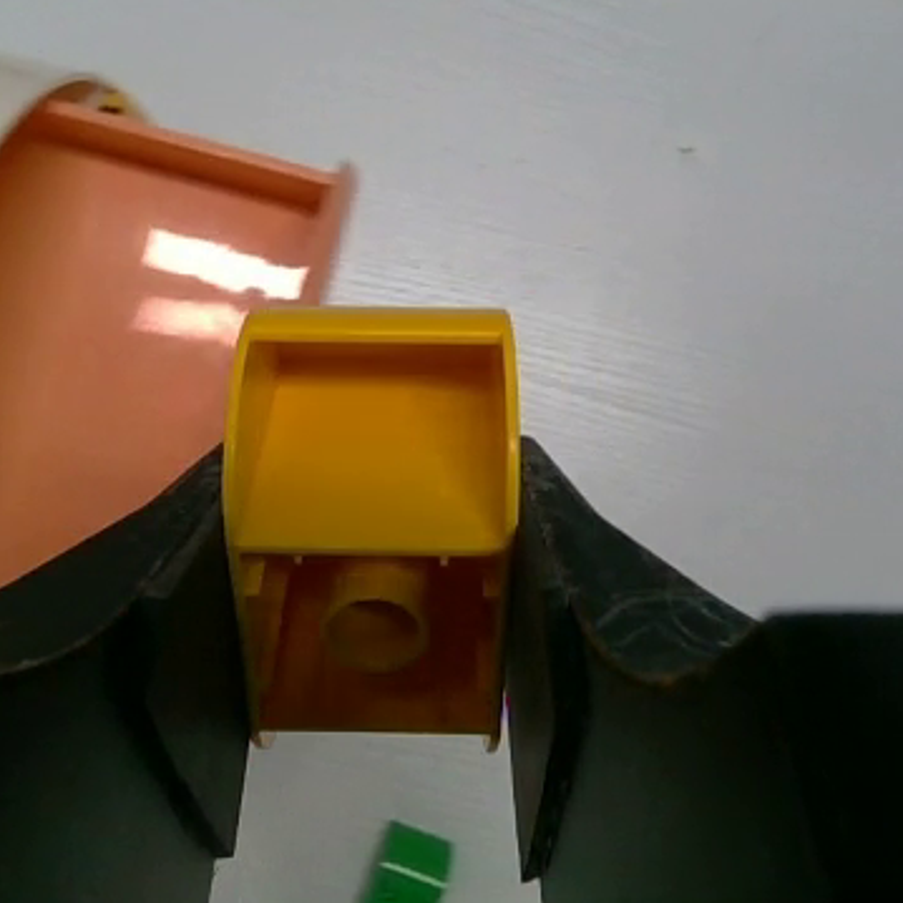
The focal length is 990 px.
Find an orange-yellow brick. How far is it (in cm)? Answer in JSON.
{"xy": [373, 451], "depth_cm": 12.9}
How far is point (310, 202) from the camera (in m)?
0.31
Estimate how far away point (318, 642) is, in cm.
13.0
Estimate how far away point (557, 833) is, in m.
0.08
